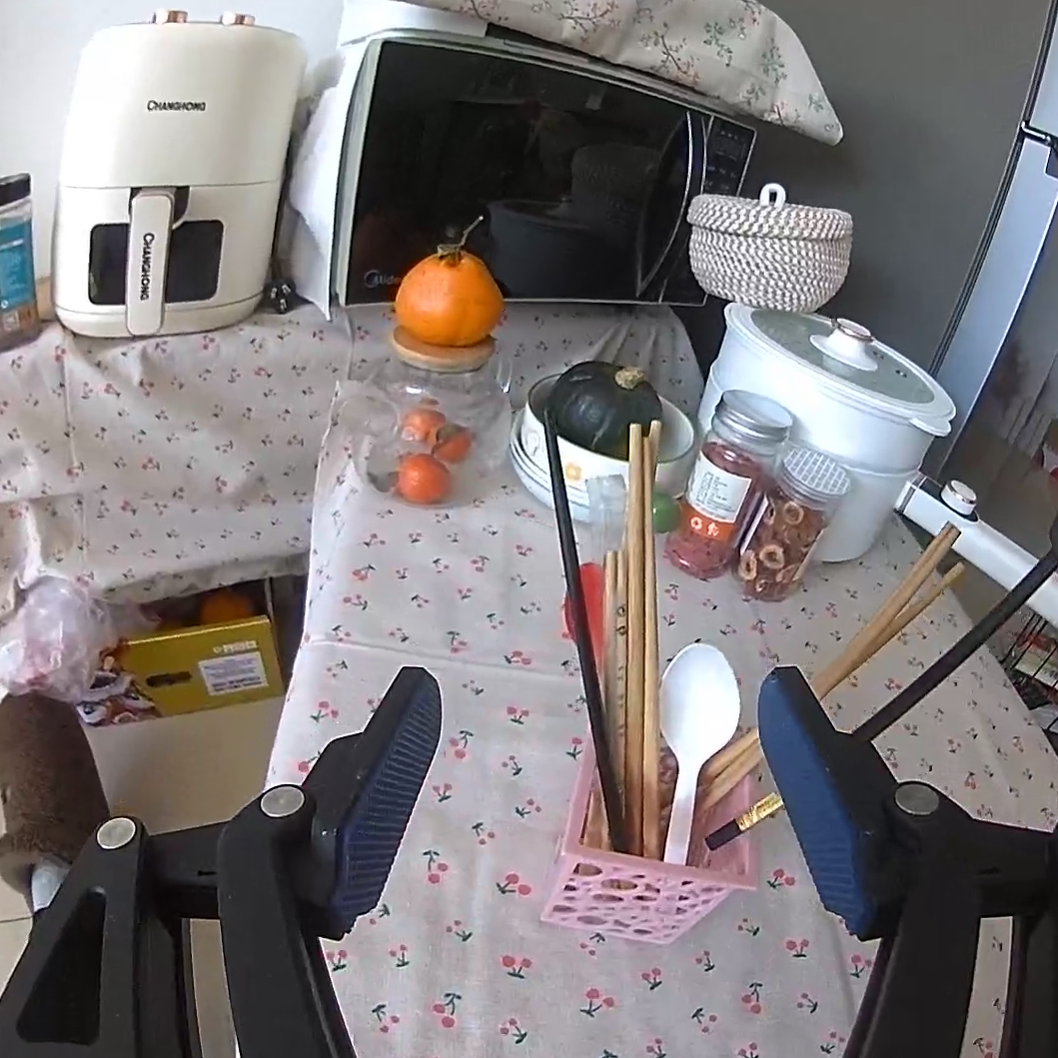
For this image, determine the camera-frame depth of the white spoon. Estimated at 0.253 meters.
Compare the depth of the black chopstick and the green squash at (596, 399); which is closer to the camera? The black chopstick is closer to the camera.
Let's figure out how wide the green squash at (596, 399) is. I'd say 0.089 meters.
